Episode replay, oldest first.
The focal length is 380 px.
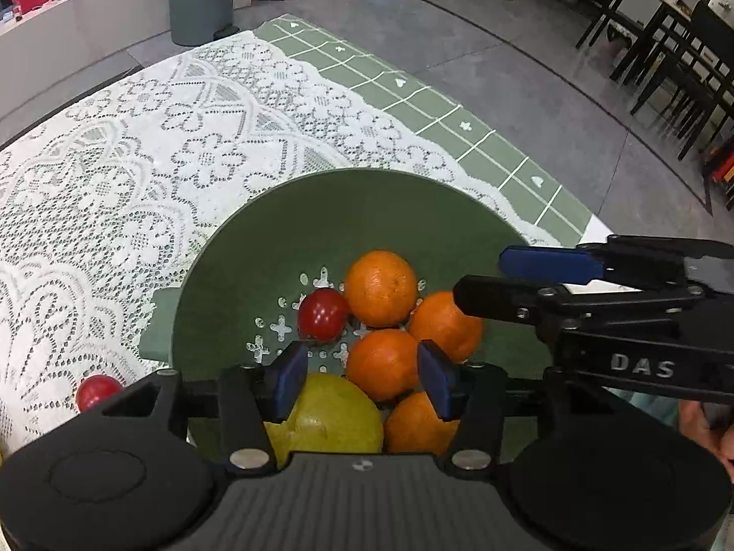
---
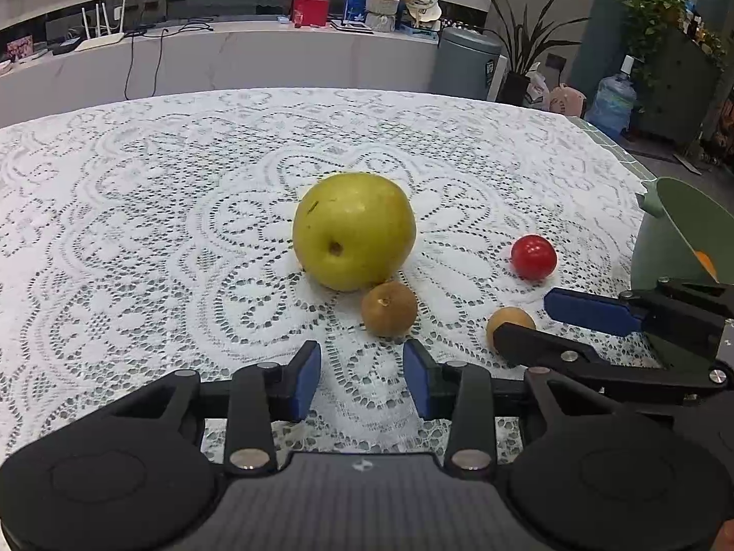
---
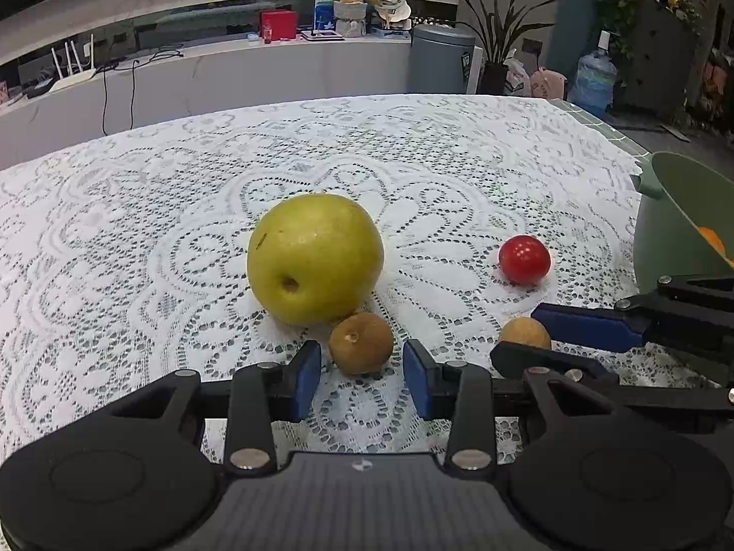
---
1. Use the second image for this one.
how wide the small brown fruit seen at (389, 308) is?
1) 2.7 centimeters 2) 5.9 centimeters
1
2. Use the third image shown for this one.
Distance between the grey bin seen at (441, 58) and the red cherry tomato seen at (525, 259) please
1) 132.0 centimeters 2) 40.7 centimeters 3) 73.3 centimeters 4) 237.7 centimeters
1
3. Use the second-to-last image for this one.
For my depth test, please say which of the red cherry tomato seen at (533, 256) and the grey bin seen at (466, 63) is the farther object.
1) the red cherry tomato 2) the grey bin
2
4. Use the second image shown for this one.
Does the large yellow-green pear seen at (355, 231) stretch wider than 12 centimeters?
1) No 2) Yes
1
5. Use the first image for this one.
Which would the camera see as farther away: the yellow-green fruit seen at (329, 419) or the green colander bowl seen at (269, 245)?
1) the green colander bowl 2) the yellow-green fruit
1
